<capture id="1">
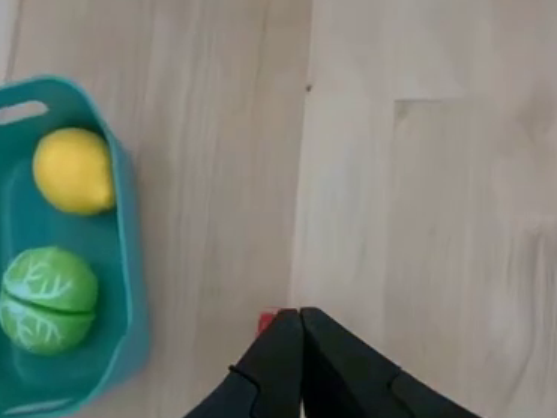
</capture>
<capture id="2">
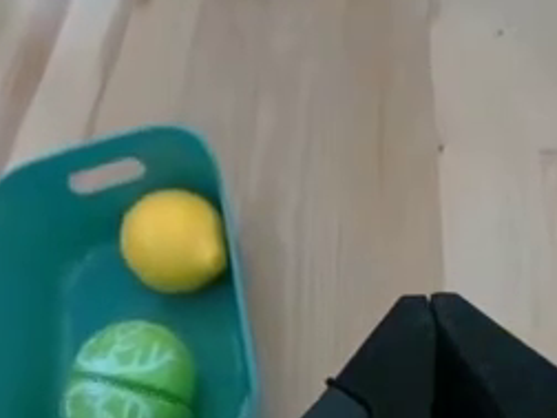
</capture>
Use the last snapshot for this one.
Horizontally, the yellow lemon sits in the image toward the left.
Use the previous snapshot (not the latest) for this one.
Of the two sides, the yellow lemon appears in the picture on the left.
